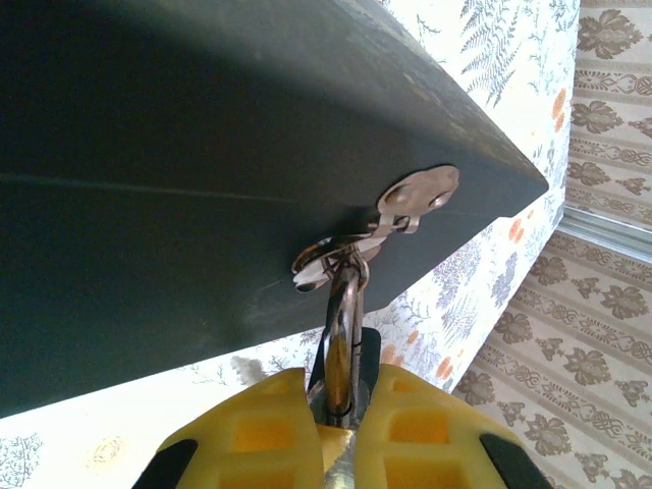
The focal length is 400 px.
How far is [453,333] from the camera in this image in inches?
23.22

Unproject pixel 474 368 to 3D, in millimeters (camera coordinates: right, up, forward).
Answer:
(286, -243, 781)

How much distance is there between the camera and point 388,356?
0.45 meters

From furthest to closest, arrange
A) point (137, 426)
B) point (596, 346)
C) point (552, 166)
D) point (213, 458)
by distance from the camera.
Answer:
point (596, 346)
point (552, 166)
point (137, 426)
point (213, 458)

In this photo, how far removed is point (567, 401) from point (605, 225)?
1.136 feet

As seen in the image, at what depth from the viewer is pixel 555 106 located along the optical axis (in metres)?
0.52

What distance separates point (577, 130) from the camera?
2.067 ft

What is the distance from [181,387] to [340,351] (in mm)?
204

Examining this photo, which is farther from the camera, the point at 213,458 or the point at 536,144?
the point at 536,144

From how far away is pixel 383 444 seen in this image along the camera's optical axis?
63 millimetres

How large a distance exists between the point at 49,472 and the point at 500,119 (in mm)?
460

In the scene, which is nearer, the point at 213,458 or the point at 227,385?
the point at 213,458

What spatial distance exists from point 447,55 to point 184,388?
0.31 meters

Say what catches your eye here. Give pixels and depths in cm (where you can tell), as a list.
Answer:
- small silvery hasp (418,195)
- padlock (345,321): 8.0 cm

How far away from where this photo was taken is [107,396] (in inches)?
8.35

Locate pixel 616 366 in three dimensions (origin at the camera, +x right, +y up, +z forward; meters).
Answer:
(0.500, -0.211, 0.683)

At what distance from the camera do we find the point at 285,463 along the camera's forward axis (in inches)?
2.35

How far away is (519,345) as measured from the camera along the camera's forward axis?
76.6cm
